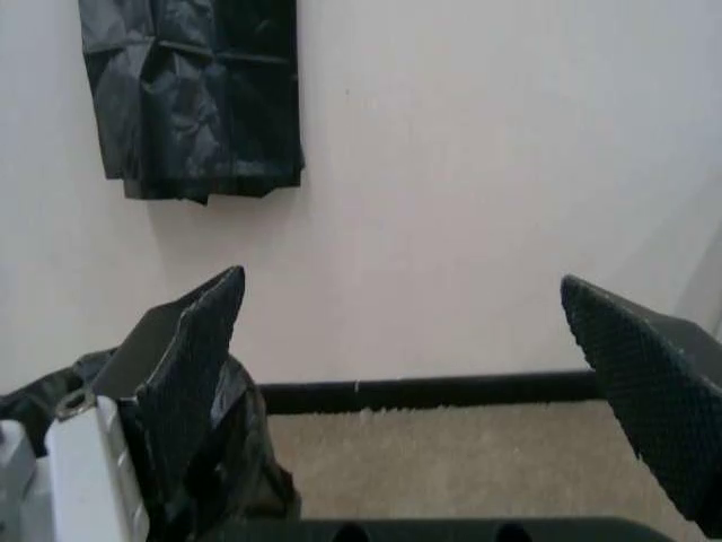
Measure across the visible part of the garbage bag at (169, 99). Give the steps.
Actual span: about 26.8 cm
Opposite edges: (94, 103), (297, 93)
Span in pixels = sqrt((297 - 94)^2 + (103 - 93)^2) = 203 px
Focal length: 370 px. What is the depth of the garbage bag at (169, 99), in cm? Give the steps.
Depth = focal length * actual span / span in pixels = 370 * 26.8 / 203 = 48.8 cm
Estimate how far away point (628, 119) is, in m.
0.56
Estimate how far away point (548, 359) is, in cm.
70.1
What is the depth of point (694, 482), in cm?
7.4
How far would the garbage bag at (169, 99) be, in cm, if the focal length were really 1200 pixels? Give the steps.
Depth = focal length * actual span / span in pixels = 1200 * 26.8 / 203 = 158.4 cm
